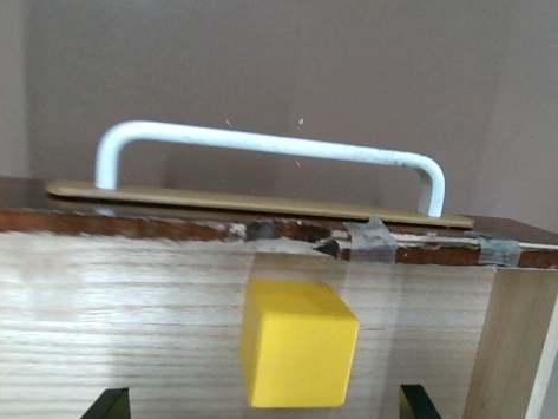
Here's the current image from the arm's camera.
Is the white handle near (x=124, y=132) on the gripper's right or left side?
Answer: Left
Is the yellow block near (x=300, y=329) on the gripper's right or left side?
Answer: Right
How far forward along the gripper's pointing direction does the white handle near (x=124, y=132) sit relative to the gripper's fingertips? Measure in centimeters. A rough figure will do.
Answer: 4 cm
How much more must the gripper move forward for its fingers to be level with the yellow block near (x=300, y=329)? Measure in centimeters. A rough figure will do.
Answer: 4 cm
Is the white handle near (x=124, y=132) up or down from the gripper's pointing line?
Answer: Up
